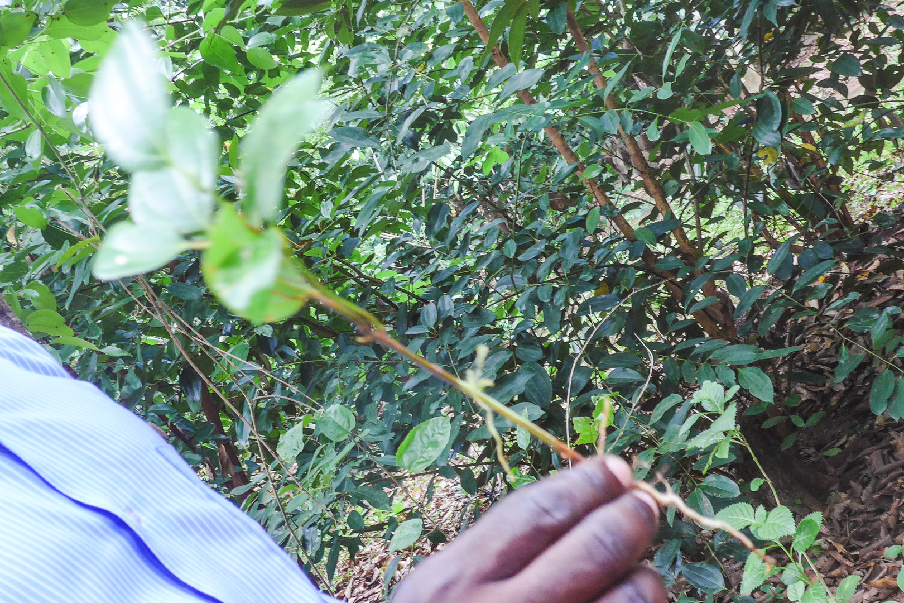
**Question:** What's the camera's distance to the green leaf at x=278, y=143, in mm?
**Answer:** Its depth is about 259 millimetres.

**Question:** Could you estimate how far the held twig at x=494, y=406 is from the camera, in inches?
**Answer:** It's roughly 13.9 inches from the lens.

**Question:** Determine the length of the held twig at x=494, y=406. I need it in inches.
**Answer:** 9.2 inches, roughly.

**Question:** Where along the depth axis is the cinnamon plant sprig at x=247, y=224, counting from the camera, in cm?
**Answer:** Approximately 26.3 centimetres.

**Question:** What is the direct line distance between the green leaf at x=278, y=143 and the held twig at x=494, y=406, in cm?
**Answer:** Estimated: 15.0 centimetres.

